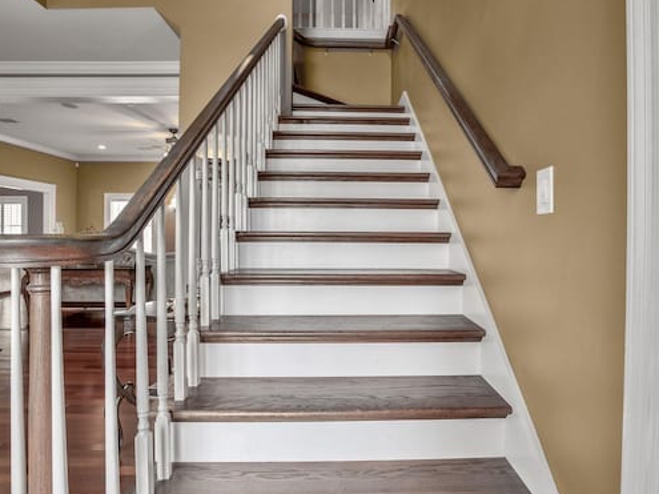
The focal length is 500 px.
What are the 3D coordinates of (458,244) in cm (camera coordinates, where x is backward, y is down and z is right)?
(-237, -1, 63)

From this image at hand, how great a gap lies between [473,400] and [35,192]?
1026 centimetres

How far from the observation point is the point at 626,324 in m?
1.01

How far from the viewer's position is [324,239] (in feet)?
8.23

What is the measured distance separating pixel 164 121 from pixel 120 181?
3513 mm

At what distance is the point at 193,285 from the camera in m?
1.76

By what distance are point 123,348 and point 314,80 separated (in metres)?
3.22

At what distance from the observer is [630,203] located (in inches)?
38.5

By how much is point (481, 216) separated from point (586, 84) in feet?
3.02

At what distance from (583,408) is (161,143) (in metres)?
8.88

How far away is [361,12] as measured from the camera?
586 cm

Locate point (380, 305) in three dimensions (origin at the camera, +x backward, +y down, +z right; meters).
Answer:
(-2.23, 0.26, 0.23)

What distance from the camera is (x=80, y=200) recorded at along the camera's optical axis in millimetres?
10459

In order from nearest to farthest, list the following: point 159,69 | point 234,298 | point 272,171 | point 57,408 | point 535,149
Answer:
point 57,408, point 535,149, point 234,298, point 272,171, point 159,69

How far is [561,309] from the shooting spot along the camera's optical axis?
1338 mm

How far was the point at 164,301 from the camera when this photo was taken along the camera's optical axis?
1552 mm

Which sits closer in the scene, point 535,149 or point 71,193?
point 535,149

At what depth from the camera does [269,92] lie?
11.7 feet

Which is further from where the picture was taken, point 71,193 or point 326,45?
point 71,193

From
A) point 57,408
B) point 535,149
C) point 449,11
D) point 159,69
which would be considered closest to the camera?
point 57,408

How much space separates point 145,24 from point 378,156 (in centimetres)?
227

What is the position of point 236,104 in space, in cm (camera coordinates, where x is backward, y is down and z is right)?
(-245, -70, -45)

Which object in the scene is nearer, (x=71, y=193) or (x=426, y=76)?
(x=426, y=76)
